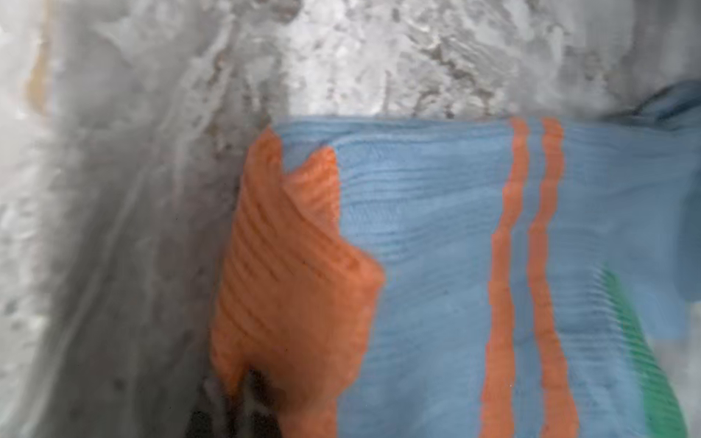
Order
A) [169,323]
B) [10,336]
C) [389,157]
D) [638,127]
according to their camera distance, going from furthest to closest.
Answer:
[638,127] > [389,157] > [169,323] > [10,336]

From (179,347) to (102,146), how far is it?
4.0 centimetres

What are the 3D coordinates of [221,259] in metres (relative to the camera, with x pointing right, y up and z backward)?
(-0.026, -0.007, -0.097)

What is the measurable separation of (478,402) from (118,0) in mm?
139

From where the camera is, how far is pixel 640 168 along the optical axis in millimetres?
205

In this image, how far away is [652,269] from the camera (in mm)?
232

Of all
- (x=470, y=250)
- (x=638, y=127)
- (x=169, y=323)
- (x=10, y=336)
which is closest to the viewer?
(x=10, y=336)

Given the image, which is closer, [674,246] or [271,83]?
[271,83]

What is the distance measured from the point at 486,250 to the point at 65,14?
0.122 meters

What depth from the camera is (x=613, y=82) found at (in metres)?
0.201

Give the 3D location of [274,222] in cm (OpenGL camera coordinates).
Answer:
(-1.4, -0.1, -9.1)

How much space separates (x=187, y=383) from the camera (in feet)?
0.324

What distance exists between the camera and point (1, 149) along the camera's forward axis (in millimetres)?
64

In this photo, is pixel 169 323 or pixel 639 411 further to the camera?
pixel 639 411

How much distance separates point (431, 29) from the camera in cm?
12.5

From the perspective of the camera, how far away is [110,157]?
7.6 centimetres

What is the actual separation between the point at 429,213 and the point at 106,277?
7.9 centimetres

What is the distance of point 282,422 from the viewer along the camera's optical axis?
0.101 meters

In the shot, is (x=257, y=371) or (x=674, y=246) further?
(x=674, y=246)

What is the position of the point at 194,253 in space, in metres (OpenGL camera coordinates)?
(-0.030, -0.006, -0.093)

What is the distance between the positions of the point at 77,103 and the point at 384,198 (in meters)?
0.070

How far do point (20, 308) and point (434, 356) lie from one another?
0.339 feet

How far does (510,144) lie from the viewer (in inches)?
5.82
